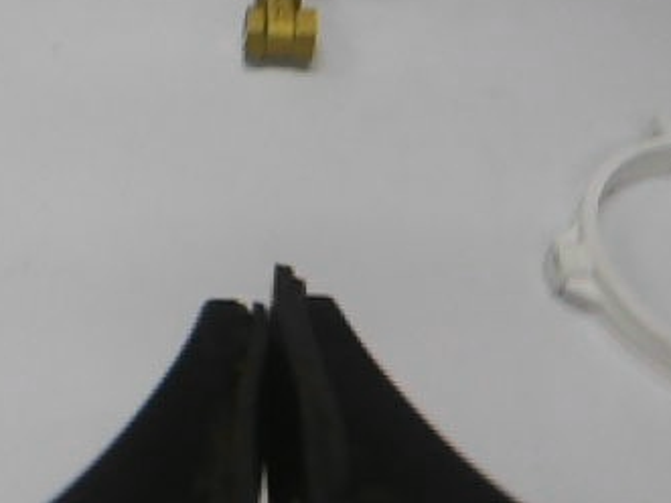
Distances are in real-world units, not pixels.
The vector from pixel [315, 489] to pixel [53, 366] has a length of 29 centimeters.
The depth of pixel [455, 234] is 42 centimeters.
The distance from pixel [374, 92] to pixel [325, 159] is 5 centimeters.
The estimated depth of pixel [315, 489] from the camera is 8 centimeters.
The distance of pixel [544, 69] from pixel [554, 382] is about 18 centimeters.
